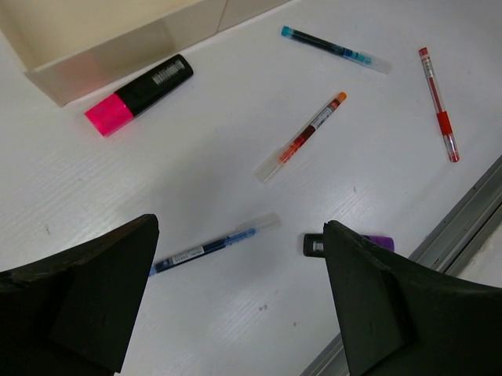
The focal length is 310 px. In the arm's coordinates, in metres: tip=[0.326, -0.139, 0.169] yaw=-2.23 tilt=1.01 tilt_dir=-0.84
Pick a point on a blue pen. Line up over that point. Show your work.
Blue pen: pixel (365, 59)
Going straight down, the gripper lands at: (200, 223)
Error right in the picture ~ 0.184 m
Error up in the picture ~ 0.192 m
Picture right, in the arm's axes = (cos(yaw), sin(yaw)) = (cos(-2.23), sin(-2.23)) = (-0.612, -0.790)
Picture up, in the arm's axes = (-sin(yaw), cos(yaw)) = (0.790, -0.612)
Move = error right * picture right + error up * picture up = 0.184 * (-0.612, -0.790) + 0.192 * (0.790, -0.612) = (0.039, -0.263) m
New position = tip + move = (0.326, -0.139) + (0.039, -0.263) = (0.365, -0.402) m
Distance to move = sqrt(0.039**2 + (-0.263)**2) = 0.266 m
Already lined up (within 0.02 m)? 0.266 >= 0.02, so no
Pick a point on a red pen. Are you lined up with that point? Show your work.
Red pen: pixel (441, 113)
Going straight down, the gripper lands at: (200, 223)
Error right in the picture ~ 0.298 m
Error up in the picture ~ 0.140 m
Picture right, in the arm's axes = (cos(yaw), sin(yaw)) = (cos(-2.23), sin(-2.23)) = (-0.612, -0.790)
Picture up, in the arm's axes = (-sin(yaw), cos(yaw)) = (0.790, -0.612)
Move = error right * picture right + error up * picture up = 0.298 * (-0.612, -0.790) + 0.140 * (0.790, -0.612) = (-0.072, -0.321) m
New position = tip + move = (0.326, -0.139) + (-0.072, -0.321) = (0.254, -0.460) m
Distance to move = sqrt((-0.072)**2 + (-0.321)**2) = 0.329 m
Lined up (within 0.02 m)? 0.329 >= 0.02, so no
